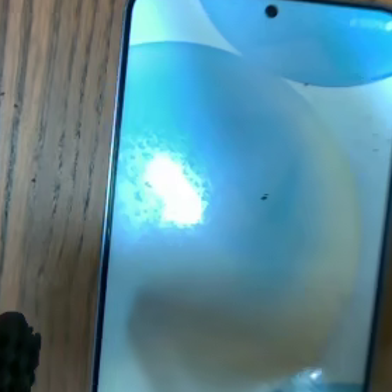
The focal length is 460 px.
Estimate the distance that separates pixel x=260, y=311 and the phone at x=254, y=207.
The direct distance between pixel x=260, y=311 and the phone at x=254, y=207 works out to 28 millimetres.
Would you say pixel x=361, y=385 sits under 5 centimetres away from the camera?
No
